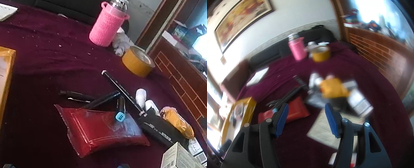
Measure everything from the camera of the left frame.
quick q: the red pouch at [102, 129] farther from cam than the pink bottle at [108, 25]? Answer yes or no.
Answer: no
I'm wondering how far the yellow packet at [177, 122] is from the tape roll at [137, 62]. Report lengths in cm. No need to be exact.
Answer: distance from the tape roll at [137, 62] to the yellow packet at [177, 122] is roughly 27 cm
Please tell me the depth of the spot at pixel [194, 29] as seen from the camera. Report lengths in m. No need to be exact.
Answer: From where the picture was taken, the spot at pixel [194, 29] is about 1.29 m away.
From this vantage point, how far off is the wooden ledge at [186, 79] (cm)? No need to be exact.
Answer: The wooden ledge at [186, 79] sits 120 cm from the camera.
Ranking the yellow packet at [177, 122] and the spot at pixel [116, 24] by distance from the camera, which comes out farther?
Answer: Of the yellow packet at [177, 122] and the spot at pixel [116, 24], the more distant from the viewpoint is the spot at pixel [116, 24].
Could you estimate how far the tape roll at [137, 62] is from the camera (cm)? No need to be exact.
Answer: The camera is separated from the tape roll at [137, 62] by 59 cm.
